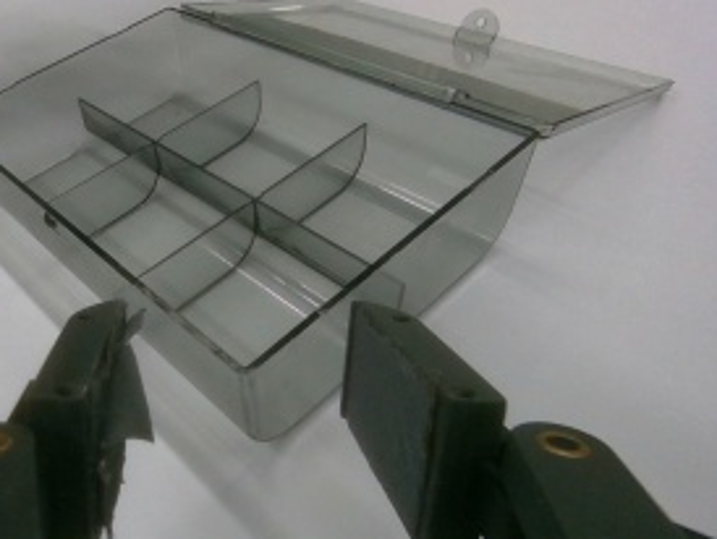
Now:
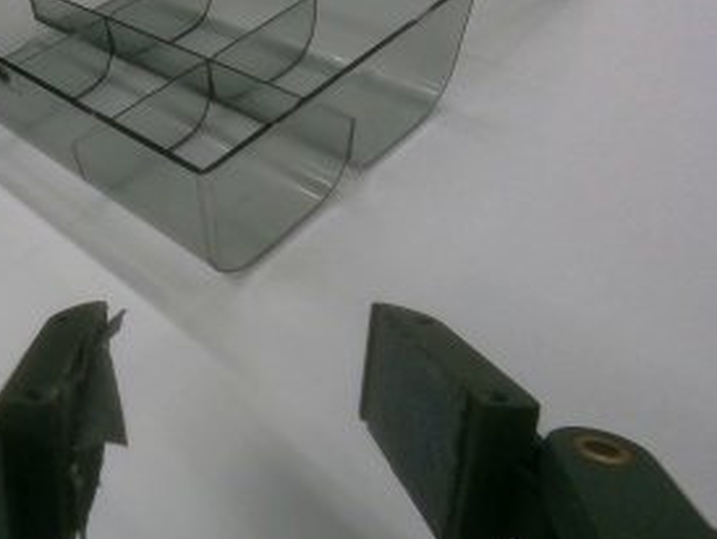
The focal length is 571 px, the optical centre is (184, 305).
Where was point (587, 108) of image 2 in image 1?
[658, 257]
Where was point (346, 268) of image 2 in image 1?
hidden
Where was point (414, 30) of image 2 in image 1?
[469, 197]
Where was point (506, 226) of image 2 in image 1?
[567, 398]
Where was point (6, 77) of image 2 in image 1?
[53, 223]
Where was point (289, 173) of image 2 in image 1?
[334, 348]
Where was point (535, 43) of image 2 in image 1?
[599, 173]
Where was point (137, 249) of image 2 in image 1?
[176, 399]
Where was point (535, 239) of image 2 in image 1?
[599, 417]
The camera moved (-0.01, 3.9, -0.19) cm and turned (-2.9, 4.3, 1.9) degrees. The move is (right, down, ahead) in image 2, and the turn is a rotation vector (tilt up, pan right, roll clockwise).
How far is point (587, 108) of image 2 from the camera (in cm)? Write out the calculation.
Match in image 1: (658, 257)
Lens distortion: small
With the camera's turn undone = (658, 257) rotated by (2.9, -4.3, -1.9) degrees = (590, 217)
Disparity in y = 217 - 108 = 109 px
Pixels from centre = 217 - 305 = -88 px
Depth = (focal length * move down - pixels from centre * move ahead) / disparity = (571 * 3.9 - (-88) * (-0.19)) / 109 = (2226.9 - 16.72) / 109 = 2210.18 / 109 = 20.3 cm
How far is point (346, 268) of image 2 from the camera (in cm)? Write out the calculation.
Match in image 1: hidden, so can't triangulate
Depth ≈ 16.9 cm
